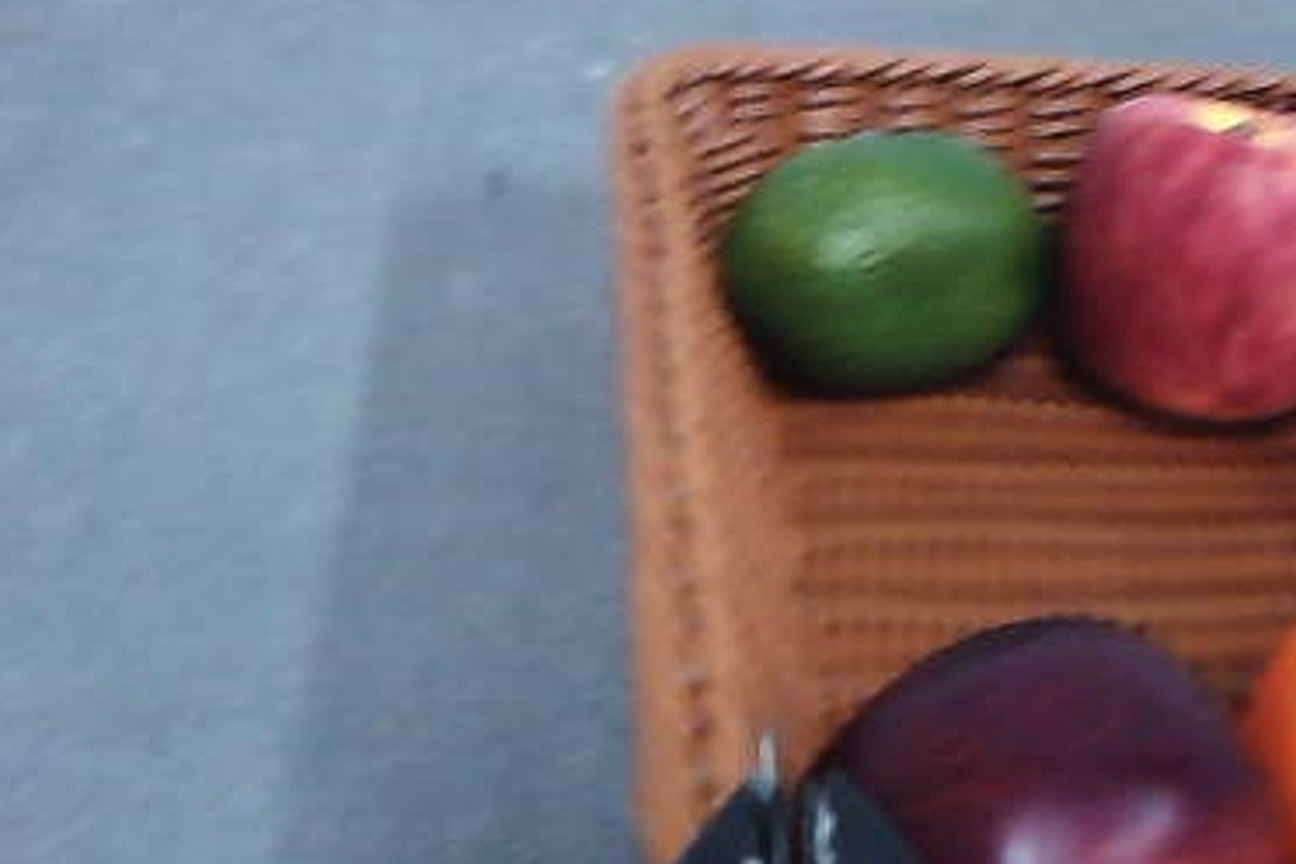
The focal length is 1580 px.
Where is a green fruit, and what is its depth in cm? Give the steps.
Location: (886, 259)
Edge pixels: (722, 263), (1046, 263)
Span in pixels = 1046 - 722 = 324 px
Real span ≈ 7.5 cm
Depth = focal length × real span / span in pixels = 1580 × 7.5 / 324 = 36.6 cm
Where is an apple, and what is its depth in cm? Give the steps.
Location: (1224, 259)
Edge pixels: (1197, 421), (1249, 104)
Span in pixels = √((1249 - 1197)² + (421 - 104)²) = 321 px
Real span ≈ 7.2 cm
Depth = focal length × real span / span in pixels = 1580 × 7.2 / 321 = 35.4 cm
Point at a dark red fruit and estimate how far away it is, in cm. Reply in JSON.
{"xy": [1078, 816], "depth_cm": 20.5}
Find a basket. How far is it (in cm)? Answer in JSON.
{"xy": [1043, 538], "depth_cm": 33.8}
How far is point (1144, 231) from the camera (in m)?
0.34
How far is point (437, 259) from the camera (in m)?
0.43
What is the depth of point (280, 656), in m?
0.31
